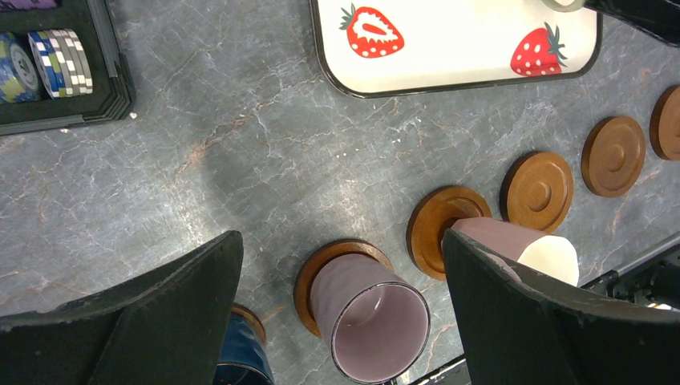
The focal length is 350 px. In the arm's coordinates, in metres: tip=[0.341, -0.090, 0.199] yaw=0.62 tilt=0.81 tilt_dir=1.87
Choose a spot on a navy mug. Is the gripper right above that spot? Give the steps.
Navy mug: pixel (248, 348)
Going straight down, the gripper lands at: (280, 189)
Error right in the image ≈ -0.038 m
Error up in the image ≈ -0.118 m
Image right, in the arm's axes = (cos(yaw), sin(yaw)) = (cos(0.62), sin(0.62)) = (0.814, 0.581)
Image up, in the arm's axes = (-sin(yaw), cos(yaw)) = (-0.581, 0.814)
Move = error right · image right + error up · image up = -0.038 · (0.814, 0.581) + (-0.118) · (-0.581, 0.814) = (0.038, -0.118) m
Target = tip + move = (0.341, -0.090) + (0.038, -0.118) = (0.379, -0.208) m
Distance to move = √(0.038² + (-0.118)²) = 0.124 m
Lined up (within 0.02 m)? 0.124 ≥ 0.02, so no
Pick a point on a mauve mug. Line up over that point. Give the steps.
Mauve mug: pixel (369, 309)
Going straight down, the gripper lands at: (280, 189)
Error right in the image ≈ 0.087 m
Error up in the image ≈ -0.130 m
Image right, in the arm's axes = (cos(yaw), sin(yaw)) = (cos(0.62), sin(0.62)) = (0.814, 0.581)
Image up, in the arm's axes = (-sin(yaw), cos(yaw)) = (-0.581, 0.814)
Move = error right · image right + error up · image up = 0.087 · (0.814, 0.581) + (-0.130) · (-0.581, 0.814) = (0.146, -0.055) m
Target = tip + move = (0.341, -0.090) + (0.146, -0.055) = (0.487, -0.145) m
Distance to move = √(0.146² + (-0.055)²) = 0.156 m
Lined up already (within 0.02 m)? 0.156 ≥ 0.02, so no
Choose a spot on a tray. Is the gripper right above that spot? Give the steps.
Tray: pixel (402, 47)
Going straight down, the gripper lands at: (280, 189)
Error right in the image ≈ 0.122 m
Error up in the image ≈ 0.137 m
Image right, in the arm's axes = (cos(yaw), sin(yaw)) = (cos(0.62), sin(0.62)) = (0.814, 0.581)
Image up, in the arm's axes = (-sin(yaw), cos(yaw)) = (-0.581, 0.814)
Move = error right · image right + error up · image up = 0.122 · (0.814, 0.581) + 0.137 · (-0.581, 0.814) = (0.020, 0.182) m
Target = tip + move = (0.341, -0.090) + (0.020, 0.182) = (0.361, 0.092) m
Distance to move = √(0.020² + 0.182²) = 0.183 m
Lined up (within 0.02 m)? 0.183 ≥ 0.02, so no
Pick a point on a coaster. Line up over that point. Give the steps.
Coaster: pixel (341, 248)
Going straight down, the gripper lands at: (280, 189)
Error right in the image ≈ 0.057 m
Error up in the image ≈ -0.061 m
Image right, in the arm's axes = (cos(yaw), sin(yaw)) = (cos(0.62), sin(0.62)) = (0.814, 0.581)
Image up, in the arm's axes = (-sin(yaw), cos(yaw)) = (-0.581, 0.814)
Move = error right · image right + error up · image up = 0.057 · (0.814, 0.581) + (-0.061) · (-0.581, 0.814) = (0.082, -0.017) m
Target = tip + move = (0.341, -0.090) + (0.082, -0.017) = (0.423, -0.107) m
Distance to move = √(0.082² + (-0.017)²) = 0.084 m
Lined up already (within 0.02 m)? 0.084 ≥ 0.02, so no
